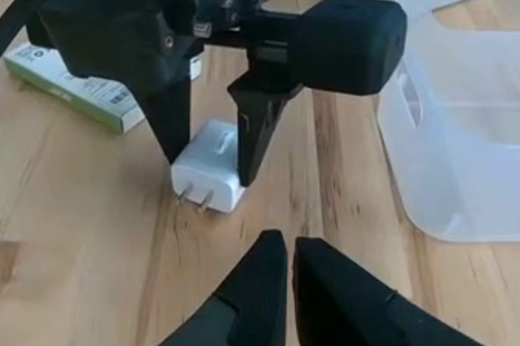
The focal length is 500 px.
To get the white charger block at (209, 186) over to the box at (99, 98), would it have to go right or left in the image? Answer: Left
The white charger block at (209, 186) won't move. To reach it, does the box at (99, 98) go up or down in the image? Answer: Down
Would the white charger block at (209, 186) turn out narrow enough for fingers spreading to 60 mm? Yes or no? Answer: Yes
